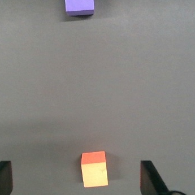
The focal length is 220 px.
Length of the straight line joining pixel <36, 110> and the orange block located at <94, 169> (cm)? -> 21.1 centimetres
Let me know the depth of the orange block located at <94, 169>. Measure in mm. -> 536 millimetres
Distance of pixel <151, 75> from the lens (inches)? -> 21.8 inches
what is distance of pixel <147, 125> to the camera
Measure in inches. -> 22.8 inches
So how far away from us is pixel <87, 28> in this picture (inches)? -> 20.8 inches
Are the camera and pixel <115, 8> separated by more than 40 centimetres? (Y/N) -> Y
